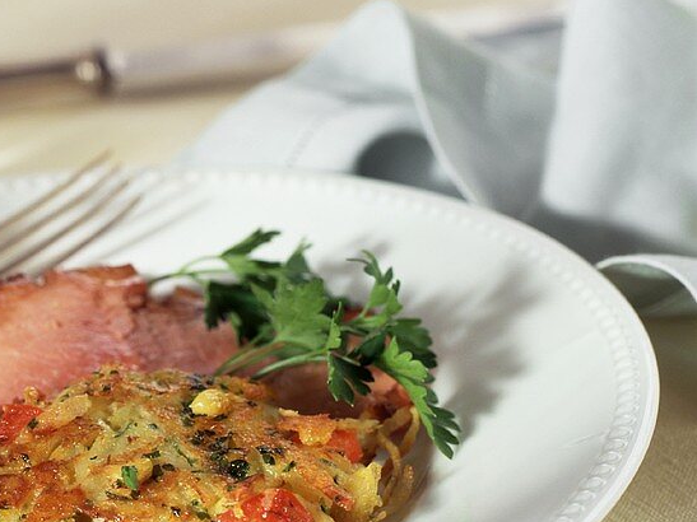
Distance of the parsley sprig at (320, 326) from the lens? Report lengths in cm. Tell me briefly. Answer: The parsley sprig at (320, 326) lies at roughly 59.0 cm from the camera.
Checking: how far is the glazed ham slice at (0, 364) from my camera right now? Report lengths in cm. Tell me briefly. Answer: In this image, the depth of the glazed ham slice at (0, 364) is roughly 61.1 cm.
